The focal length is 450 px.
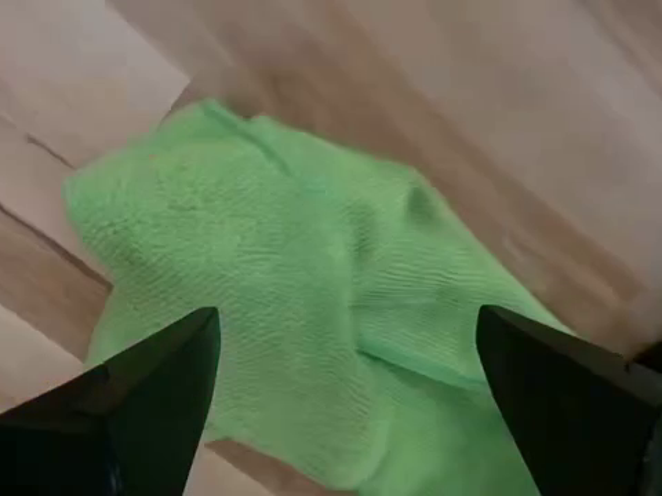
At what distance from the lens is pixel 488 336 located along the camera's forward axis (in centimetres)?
10.4

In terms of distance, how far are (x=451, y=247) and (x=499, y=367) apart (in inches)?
2.85

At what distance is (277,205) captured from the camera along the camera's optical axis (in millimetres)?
159

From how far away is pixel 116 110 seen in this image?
160 mm

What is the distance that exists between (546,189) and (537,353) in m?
0.10

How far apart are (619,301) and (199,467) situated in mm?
204

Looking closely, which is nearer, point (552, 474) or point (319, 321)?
point (552, 474)

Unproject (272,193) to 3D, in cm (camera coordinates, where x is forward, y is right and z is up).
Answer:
(15.8, -2.1, 1.9)

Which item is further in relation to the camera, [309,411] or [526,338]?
[309,411]

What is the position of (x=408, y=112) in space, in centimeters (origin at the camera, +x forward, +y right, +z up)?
(15.8, 2.7, 4.7)

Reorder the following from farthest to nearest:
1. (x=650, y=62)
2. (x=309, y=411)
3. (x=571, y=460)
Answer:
(x=309, y=411) > (x=650, y=62) > (x=571, y=460)

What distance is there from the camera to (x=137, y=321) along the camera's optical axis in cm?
17.7

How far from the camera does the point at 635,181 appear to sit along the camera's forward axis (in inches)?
6.44

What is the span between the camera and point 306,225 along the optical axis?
16.1cm

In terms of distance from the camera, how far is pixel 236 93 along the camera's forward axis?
157mm

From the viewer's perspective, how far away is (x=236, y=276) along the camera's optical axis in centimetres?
16.6

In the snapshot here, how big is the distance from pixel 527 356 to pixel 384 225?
0.08 metres

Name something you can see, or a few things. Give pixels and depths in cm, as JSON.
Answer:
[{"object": "crumpled green microfiber towel", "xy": [304, 303], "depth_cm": 17.0}]
